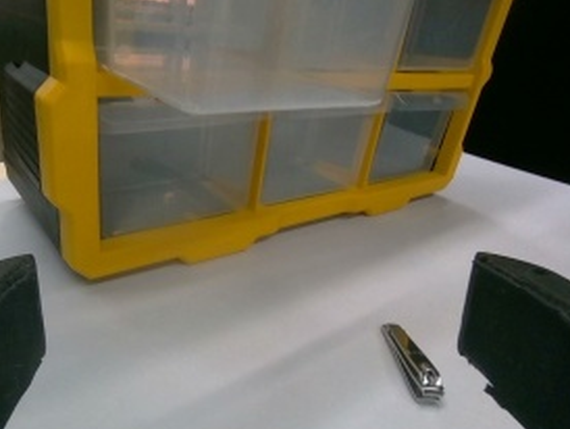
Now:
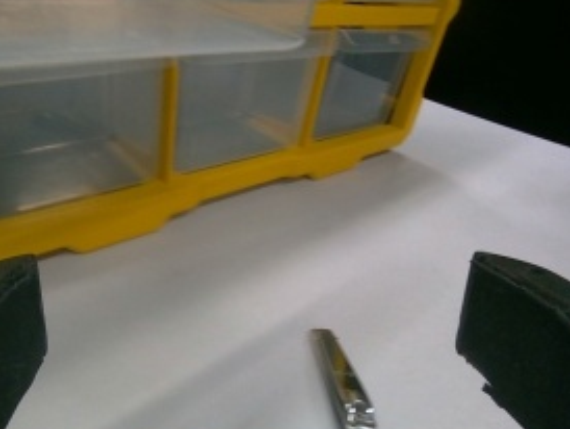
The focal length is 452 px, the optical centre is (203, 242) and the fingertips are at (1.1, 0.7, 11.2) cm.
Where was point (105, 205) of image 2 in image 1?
[207, 226]
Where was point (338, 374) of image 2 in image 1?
[408, 353]
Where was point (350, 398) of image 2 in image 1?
[421, 368]
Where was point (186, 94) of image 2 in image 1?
[273, 142]
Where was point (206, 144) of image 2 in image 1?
[284, 183]
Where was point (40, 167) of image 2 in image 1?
[154, 197]
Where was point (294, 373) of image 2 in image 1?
[370, 355]
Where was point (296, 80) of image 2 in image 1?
[354, 133]
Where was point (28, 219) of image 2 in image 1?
[153, 233]
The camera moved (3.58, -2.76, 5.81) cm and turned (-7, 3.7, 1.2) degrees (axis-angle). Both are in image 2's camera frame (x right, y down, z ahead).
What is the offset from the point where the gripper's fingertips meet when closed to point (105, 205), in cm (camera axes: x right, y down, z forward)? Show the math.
In image 1: (207, 226)
Lens distortion: small
With the camera's turn undone = (207, 226) rotated by (7, -3.7, -1.2) degrees = (177, 170)
Parallax in x = 177 - 105 = 72 px
Pixels from centre = 177 - 203 = -26 px
Depth = (focal length * move right - pixels from centre * move ahead) / parallax = (452 * 3.58 - (-26) * 5.81) / 72 = (1618.16 - (-151.06)) / 72 = 1769.22 / 72 = 24.6 cm
Right of the camera = (x - centre x) * depth / focal length = (105 - 203) * 24.6 / 452 = -5.3 cm
Down from the camera = (y - centre y) * depth / focal length = (205 - 242) * 24.6 / 452 = -2.0 cm
From the fingertips = (right, down, depth) - fingertips = (-5.3, -2.0, 24.6) - (1.1, 0.7, 11.2) = (-6.4, -2.7, 13.4) cm
If I closed now, would that point be between the fingertips? no
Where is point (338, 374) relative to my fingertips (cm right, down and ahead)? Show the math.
In image 1: (408, 353)
Lens distortion: small
With the camera's turn undone = (408, 353) rotated by (7, -3.7, -1.2) degrees = (371, 290)
Parallax in y = 290 - 374 = -84 px
Pixels from centre = 290 - 242 = 48 px
Depth = (focal length * move down - pixels from centre * move ahead) / parallax = (452 * (-2.76) - 48 * 5.81) / (-84) = (-1247.52 - 278.88) / (-84) = -1526.4 / (-84) = 18.2 cm
Right of the camera = (x - centre x) * depth / focal length = (338 - 203) * 18.2 / 452 = 5.4 cm
Down from the camera = (y - centre y) * depth / focal length = (374 - 242) * 18.2 / 452 = 5.3 cm
From the fingertips = (right, down, depth) - fingertips = (5.4, 5.3, 18.2) - (1.1, 0.7, 11.2) = (4.3, 4.6, 7.0) cm
If I closed now, would that point be between the fingertips? no
